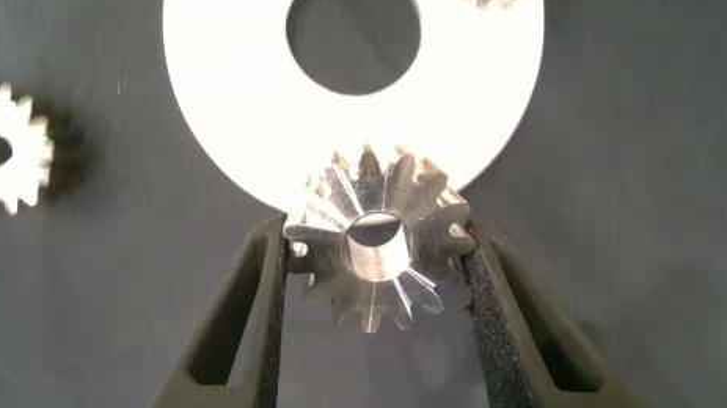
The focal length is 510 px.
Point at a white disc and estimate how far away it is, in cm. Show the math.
Position in the image: (270, 123)
Opposite edges: (175, 90), (531, 90)
Span in the image = 531 - 175 = 356 px
Real span: about 13.4 cm
Depth = focal length * real span / span in the image = 510 * 13.4 / 356 = 19.2 cm
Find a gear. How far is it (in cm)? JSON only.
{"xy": [5, 181], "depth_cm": 17.4}
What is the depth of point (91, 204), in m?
0.201
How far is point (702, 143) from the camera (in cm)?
20.2
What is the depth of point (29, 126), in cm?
17.1
